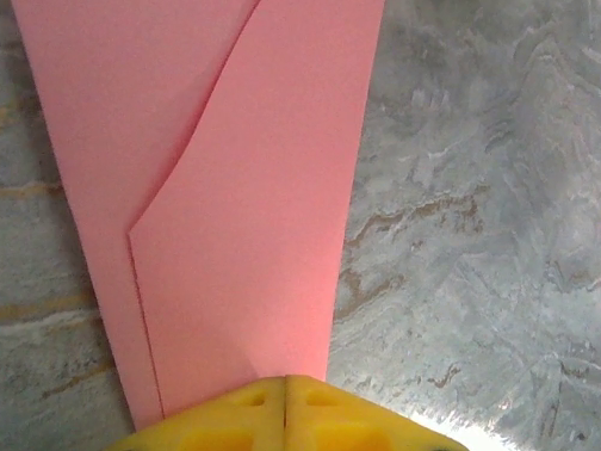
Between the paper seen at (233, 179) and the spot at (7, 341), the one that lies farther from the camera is the paper seen at (233, 179).
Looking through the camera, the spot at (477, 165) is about 0.14 metres away.
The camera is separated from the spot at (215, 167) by 0.08 metres.
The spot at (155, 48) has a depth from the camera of 0.07 metres.
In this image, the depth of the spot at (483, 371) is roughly 0.15 metres.
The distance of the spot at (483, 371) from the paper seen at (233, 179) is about 0.11 metres.
